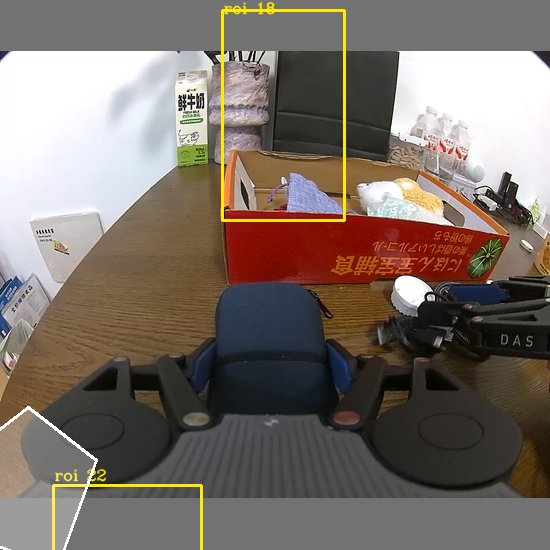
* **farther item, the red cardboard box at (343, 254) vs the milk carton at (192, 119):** The milk carton
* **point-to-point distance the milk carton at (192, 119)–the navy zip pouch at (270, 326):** 531mm
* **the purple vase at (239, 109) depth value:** 435mm
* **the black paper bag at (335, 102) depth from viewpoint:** 432mm
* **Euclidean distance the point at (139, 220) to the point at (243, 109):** 318mm
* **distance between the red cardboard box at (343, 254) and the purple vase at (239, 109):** 421mm
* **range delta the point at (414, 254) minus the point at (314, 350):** 78mm
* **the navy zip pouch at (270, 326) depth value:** 142mm
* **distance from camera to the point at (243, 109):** 437mm
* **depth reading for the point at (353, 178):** 382mm
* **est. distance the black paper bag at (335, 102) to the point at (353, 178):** 212mm
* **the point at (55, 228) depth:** 713mm
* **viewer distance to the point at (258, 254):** 194mm
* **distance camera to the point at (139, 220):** 313mm
